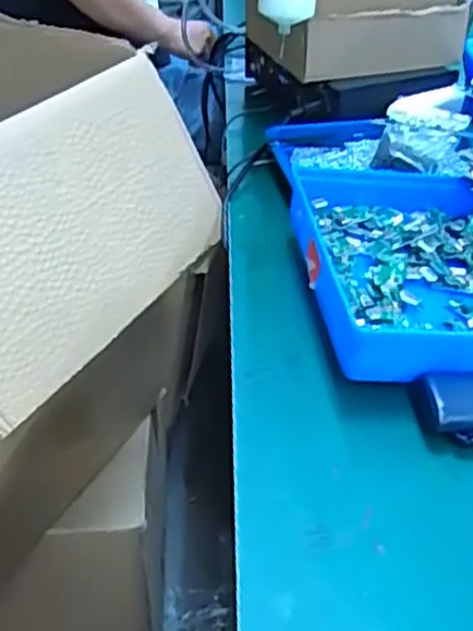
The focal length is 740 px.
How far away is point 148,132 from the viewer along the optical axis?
26.25 inches

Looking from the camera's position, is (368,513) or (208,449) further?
(208,449)

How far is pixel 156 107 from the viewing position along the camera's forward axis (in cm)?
68.2

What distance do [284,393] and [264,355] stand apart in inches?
1.72

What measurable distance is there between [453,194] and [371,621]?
1.376 ft

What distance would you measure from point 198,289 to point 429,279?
655 mm

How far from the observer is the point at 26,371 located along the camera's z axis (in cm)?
52.0

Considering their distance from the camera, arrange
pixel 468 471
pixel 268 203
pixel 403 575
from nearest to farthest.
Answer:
pixel 403 575
pixel 468 471
pixel 268 203

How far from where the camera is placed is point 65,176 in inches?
22.77

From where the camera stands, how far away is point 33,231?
0.546 meters

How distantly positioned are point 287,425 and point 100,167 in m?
0.278

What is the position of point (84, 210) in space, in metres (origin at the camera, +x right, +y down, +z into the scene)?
(-0.121, -0.083, 0.588)

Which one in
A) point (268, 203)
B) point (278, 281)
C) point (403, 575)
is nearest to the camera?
point (403, 575)

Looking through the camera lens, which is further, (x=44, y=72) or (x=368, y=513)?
(x=44, y=72)

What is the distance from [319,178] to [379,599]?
37.9cm

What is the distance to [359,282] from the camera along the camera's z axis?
54.8 centimetres

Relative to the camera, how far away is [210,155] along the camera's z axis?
124.9cm

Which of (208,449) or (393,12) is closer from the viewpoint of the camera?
(393,12)

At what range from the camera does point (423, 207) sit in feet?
2.183

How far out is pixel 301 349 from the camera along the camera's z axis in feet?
1.747

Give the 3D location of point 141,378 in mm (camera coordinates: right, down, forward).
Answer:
(-131, 87, 1016)

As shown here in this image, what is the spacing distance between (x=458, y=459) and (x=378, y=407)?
0.203 feet

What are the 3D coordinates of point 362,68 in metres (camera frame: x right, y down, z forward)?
(0.142, -0.279, 0.850)
